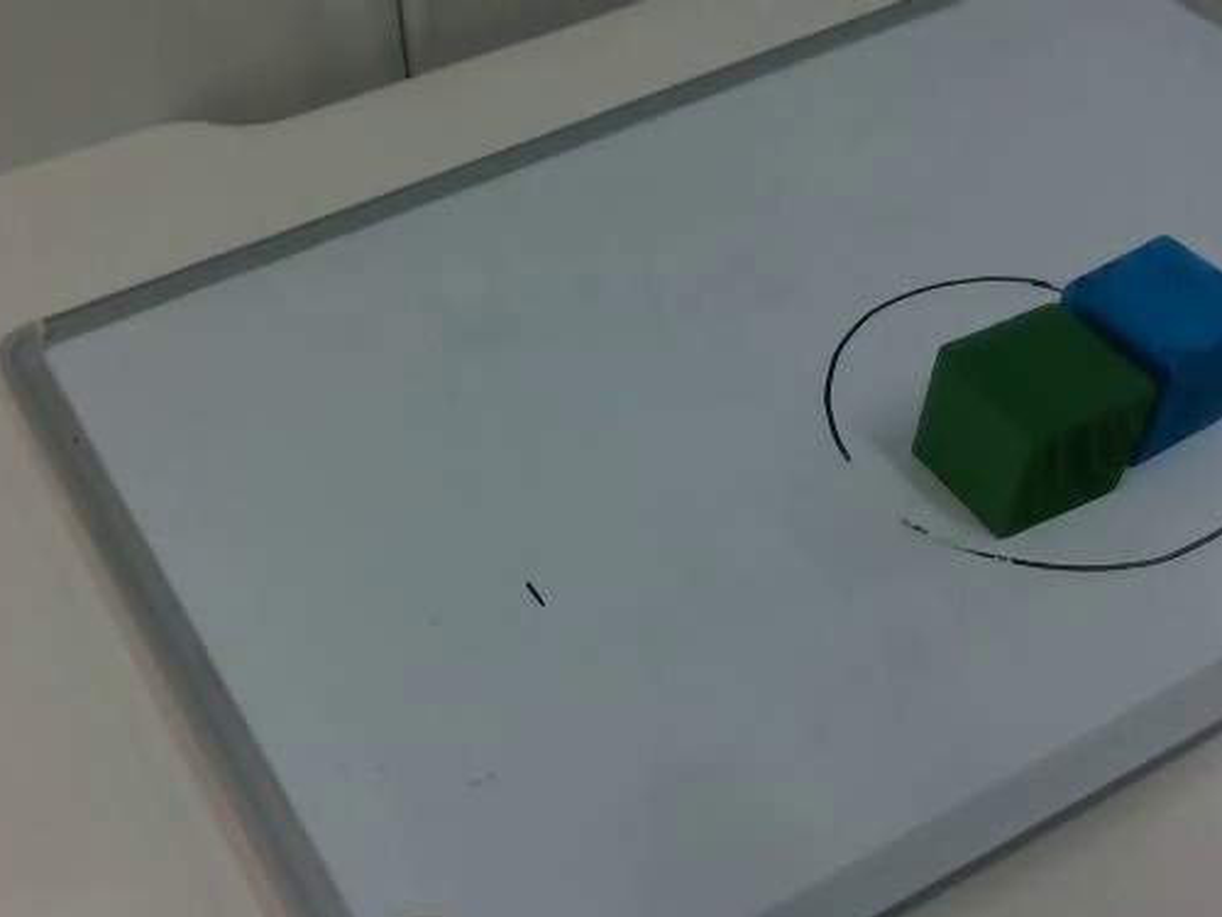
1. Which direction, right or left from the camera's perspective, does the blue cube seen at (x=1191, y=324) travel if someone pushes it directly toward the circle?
left
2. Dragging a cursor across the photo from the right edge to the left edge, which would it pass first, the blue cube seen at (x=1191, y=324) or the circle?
the blue cube
